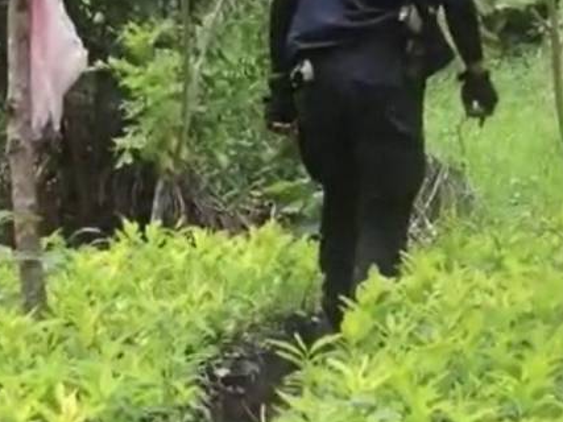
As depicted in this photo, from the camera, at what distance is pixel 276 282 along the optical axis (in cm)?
609

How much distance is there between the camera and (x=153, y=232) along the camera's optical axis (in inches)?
259

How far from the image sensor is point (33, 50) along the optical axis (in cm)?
520

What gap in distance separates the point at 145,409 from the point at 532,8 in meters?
15.1

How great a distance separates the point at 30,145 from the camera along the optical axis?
5000 mm

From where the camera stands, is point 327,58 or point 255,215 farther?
point 255,215

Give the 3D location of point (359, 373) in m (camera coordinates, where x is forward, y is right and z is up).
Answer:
(3.52, 0.16, -0.32)

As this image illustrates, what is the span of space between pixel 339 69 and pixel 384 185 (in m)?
0.42

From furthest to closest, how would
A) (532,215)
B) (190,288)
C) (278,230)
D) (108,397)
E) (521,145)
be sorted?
(521,145) > (532,215) > (278,230) > (190,288) > (108,397)

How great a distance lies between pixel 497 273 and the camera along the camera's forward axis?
18.7 ft

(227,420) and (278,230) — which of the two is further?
(278,230)

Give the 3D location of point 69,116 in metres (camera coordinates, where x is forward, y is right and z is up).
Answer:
(10.72, -1.28, 0.57)

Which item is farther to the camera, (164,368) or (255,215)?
(255,215)

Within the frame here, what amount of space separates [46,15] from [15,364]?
4.84 ft

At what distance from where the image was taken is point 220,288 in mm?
5478

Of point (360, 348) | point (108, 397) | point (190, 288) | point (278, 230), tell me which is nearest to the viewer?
point (108, 397)

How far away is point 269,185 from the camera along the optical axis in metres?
10.3

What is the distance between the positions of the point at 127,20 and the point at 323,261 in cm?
471

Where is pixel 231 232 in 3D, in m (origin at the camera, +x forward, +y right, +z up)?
(9.94, -0.28, -0.12)

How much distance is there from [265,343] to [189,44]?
9.72 feet

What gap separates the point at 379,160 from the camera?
5.95 metres

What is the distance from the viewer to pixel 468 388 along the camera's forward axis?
3.63m

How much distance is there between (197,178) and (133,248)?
3.64 meters
